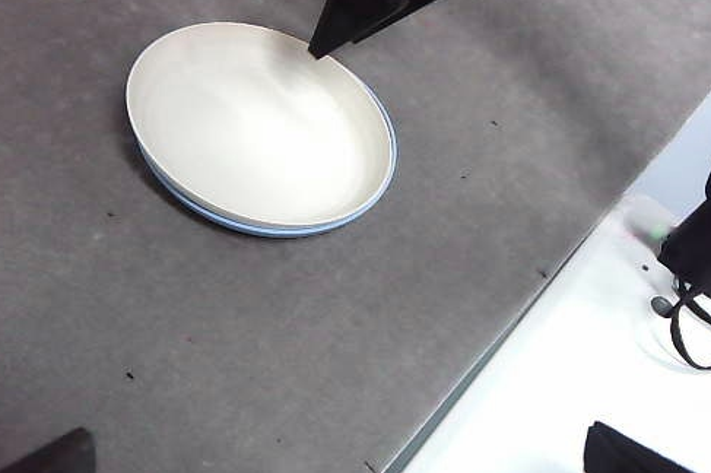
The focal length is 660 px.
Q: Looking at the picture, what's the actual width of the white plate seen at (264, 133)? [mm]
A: 205
